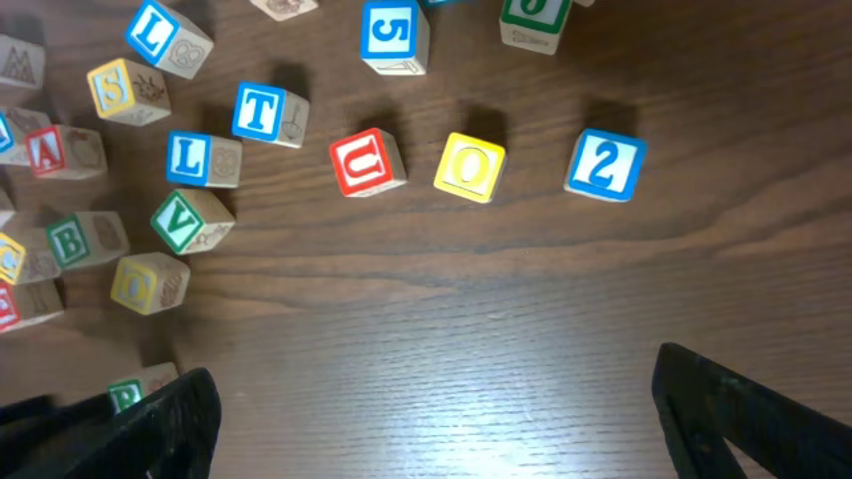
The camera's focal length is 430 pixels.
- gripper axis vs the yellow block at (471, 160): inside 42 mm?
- yes
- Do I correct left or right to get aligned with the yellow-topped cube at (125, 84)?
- left
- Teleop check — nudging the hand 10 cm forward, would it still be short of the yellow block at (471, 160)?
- yes
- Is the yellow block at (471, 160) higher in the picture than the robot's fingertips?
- yes
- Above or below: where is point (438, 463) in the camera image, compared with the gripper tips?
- below
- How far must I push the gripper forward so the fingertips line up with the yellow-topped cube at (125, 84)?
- 8.1 in
